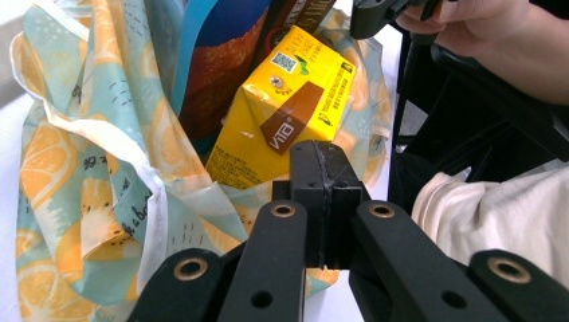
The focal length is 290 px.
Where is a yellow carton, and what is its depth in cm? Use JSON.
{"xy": [291, 97], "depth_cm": 11.3}
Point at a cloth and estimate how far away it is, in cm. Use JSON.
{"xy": [479, 216], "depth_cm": 27.2}
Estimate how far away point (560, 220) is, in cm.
23.8
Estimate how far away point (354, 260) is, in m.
0.079
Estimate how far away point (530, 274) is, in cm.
5.4
